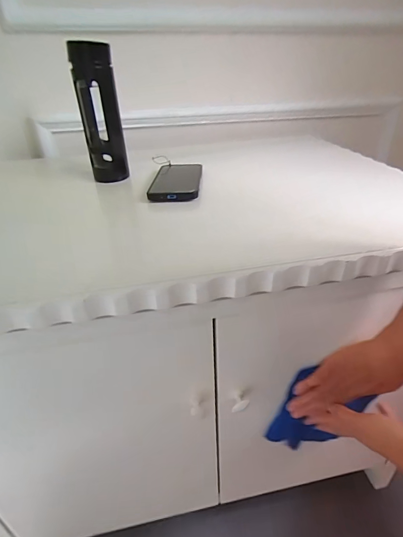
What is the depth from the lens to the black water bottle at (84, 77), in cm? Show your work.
Opposite edges: (86, 40), (108, 183)
Actual size parallel to the image plane ~ 24.6 cm
Apparent size = sqrt((108 - 86)**2 + (183 - 40)**2) = 145 px
Focal length ~ 330 px
Distance = focal length * actual size / apparent size = 330 * 24.6 / 145 = 56.0 cm
